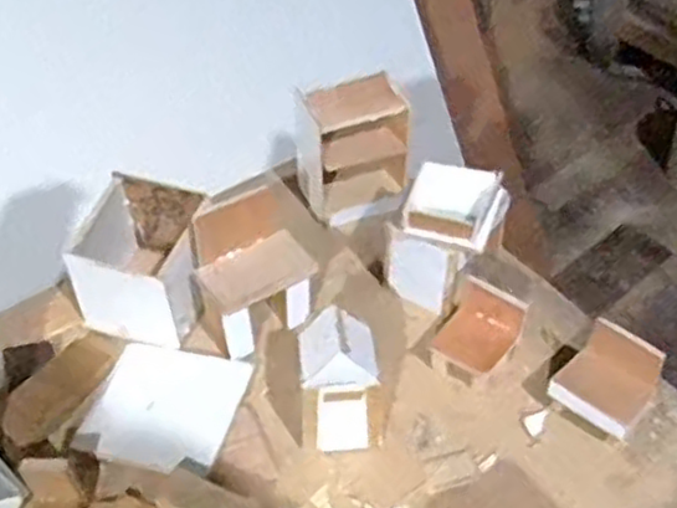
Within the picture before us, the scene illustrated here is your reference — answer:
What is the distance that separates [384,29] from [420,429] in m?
0.779

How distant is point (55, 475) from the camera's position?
1.786 feet

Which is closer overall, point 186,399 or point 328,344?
point 328,344

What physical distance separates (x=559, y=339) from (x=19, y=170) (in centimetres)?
70.2

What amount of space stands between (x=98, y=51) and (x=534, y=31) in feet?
5.230

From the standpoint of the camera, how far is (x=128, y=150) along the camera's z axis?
1.075 metres

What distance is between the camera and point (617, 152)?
1.956 metres

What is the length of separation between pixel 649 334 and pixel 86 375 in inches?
51.58

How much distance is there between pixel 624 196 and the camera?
190.0 cm

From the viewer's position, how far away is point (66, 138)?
1.059 m

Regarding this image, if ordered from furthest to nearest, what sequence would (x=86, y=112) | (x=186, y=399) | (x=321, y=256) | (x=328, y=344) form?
(x=86, y=112) → (x=321, y=256) → (x=186, y=399) → (x=328, y=344)

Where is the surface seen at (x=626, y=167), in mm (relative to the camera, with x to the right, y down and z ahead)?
(666, -201, 1947)

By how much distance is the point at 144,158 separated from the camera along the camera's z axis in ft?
3.542

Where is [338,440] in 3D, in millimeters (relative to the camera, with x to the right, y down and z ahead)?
(0, 124, 561)

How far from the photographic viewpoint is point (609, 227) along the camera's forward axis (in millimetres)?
1852

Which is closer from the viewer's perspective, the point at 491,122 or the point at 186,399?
the point at 186,399

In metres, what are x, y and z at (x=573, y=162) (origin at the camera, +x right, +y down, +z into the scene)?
(0.536, -0.210, 1.927)

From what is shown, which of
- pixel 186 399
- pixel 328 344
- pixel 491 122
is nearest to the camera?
pixel 328 344

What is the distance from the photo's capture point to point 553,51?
2.484 meters

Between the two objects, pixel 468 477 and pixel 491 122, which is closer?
pixel 468 477

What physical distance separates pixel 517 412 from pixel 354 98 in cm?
27.4

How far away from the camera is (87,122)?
3.505 feet

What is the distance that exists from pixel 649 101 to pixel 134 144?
1.755 m
